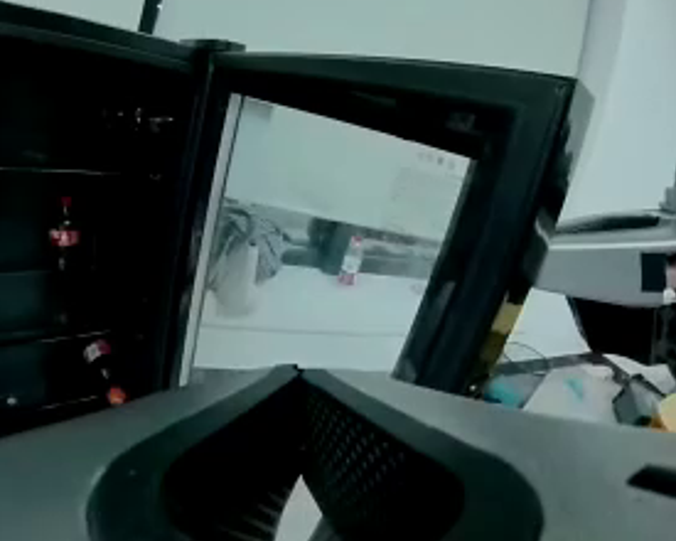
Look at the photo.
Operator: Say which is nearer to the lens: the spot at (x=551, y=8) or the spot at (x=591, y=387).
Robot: the spot at (x=551, y=8)
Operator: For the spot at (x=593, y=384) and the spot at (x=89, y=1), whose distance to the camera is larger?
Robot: The spot at (x=593, y=384) is the more distant one.
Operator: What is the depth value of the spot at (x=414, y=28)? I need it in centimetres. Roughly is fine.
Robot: The depth is 111 centimetres.
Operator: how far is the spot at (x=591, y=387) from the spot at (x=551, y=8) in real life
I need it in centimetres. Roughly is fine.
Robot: It's about 199 centimetres.
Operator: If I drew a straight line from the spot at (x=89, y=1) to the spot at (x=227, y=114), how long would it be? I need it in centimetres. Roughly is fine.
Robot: That's roughly 91 centimetres.
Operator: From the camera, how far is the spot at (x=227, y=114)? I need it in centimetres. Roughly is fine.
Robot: Somewhere near 38 centimetres.
